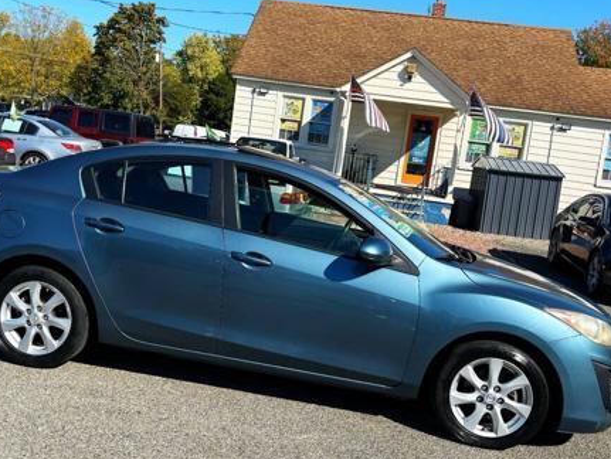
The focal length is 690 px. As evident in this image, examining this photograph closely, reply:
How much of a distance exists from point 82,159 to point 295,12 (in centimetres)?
2171

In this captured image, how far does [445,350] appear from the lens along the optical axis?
4.13m

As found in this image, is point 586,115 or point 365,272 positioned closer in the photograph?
point 365,272

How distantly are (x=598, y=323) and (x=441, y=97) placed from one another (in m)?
16.3

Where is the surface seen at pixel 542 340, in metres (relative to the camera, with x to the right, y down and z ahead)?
(1.34, 0.63, 4.01)

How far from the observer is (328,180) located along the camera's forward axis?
14.6 feet

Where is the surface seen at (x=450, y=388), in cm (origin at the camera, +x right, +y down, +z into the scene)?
(84, 93, 411)

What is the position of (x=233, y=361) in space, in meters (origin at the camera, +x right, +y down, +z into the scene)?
(-0.45, 0.82, 4.30)

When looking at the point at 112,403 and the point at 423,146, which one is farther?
the point at 423,146

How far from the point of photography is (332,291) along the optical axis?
410 cm

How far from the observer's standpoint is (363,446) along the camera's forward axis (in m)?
3.94

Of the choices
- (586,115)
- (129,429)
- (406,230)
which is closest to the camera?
(129,429)

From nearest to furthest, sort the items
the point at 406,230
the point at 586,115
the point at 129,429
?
1. the point at 129,429
2. the point at 406,230
3. the point at 586,115

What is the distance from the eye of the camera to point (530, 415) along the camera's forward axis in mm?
4067

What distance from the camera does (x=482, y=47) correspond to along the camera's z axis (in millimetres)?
23948

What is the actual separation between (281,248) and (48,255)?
1.53m

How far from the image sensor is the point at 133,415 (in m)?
4.00

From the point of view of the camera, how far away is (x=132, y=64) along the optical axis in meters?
49.2

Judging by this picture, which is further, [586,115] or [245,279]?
[586,115]

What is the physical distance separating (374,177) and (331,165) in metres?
1.77

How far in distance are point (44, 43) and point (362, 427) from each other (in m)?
60.9

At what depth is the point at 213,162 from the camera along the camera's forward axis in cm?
442

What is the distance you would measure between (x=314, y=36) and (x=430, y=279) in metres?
20.9
